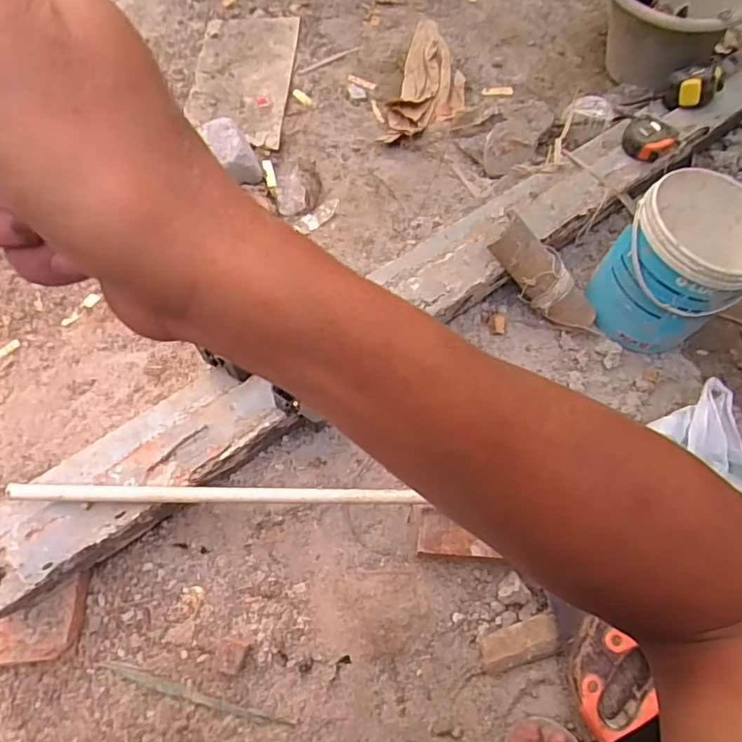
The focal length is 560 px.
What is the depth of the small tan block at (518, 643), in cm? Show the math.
Opposite edges: (479, 657), (557, 631)
True span ≈ 9.3 cm
Apparent span = √((557 − 479)² + (657 − 631)²) = 82 px
Depth = focal length × true span ÷ apparent span = 560 × 9.3 ÷ 82 = 63.5 cm
